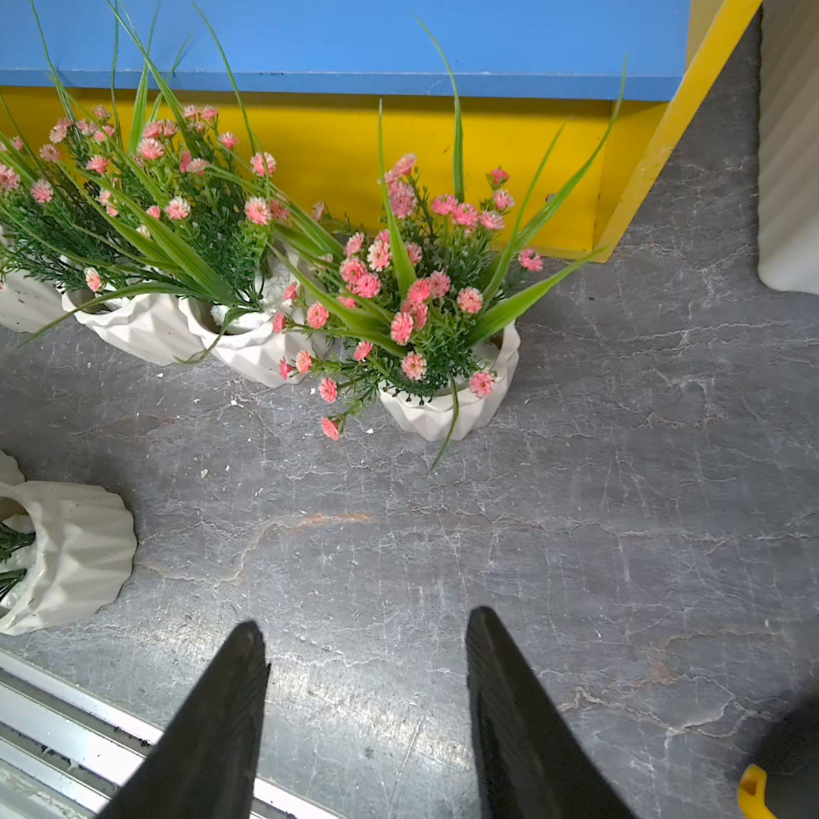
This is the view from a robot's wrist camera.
Left or right: which way must the jaws travel to line up with the screwdriver? right
Up or down, going by the wrist camera, to point the end effector at the screwdriver? down
From the fingertips, how far forward (along the gripper axis) is the screwdriver? In mm, please. 60
